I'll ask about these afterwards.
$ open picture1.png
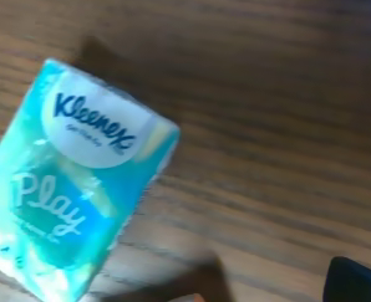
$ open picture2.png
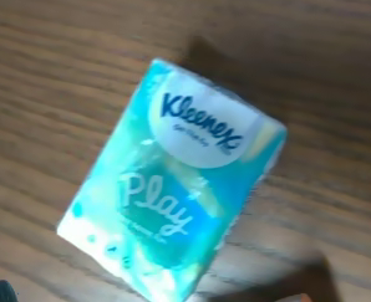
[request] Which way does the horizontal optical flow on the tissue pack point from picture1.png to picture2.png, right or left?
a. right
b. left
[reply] a
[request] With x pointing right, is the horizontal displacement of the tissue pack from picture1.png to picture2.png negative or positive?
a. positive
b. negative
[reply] a
